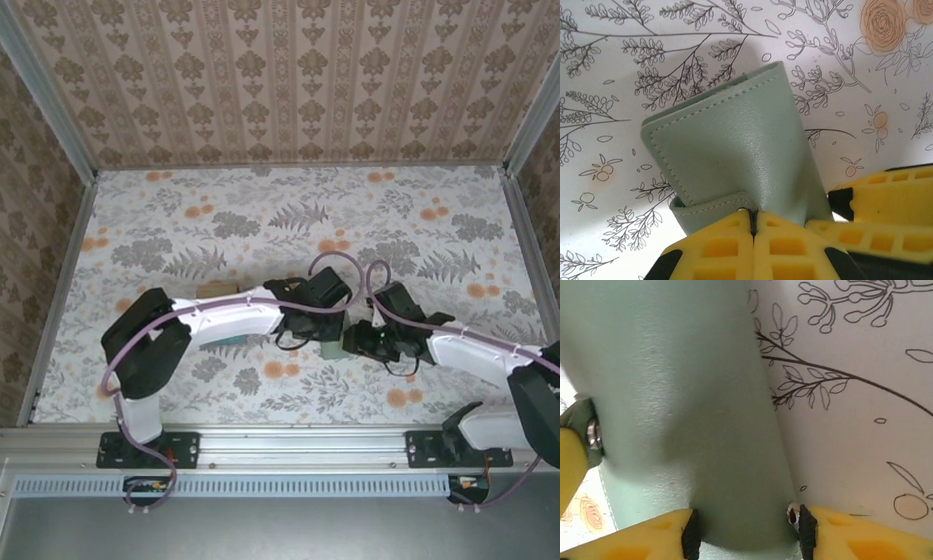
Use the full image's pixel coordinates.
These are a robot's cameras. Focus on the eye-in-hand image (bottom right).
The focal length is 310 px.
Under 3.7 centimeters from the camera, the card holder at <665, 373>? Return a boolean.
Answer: false
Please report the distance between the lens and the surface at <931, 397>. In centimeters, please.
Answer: around 7.6 centimeters
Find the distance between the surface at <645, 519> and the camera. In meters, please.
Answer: around 0.104 meters
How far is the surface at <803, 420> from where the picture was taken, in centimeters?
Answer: around 9.6 centimeters
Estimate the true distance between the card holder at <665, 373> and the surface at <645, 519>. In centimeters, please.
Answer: around 5.1 centimeters
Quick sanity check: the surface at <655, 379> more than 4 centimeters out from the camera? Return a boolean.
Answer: true
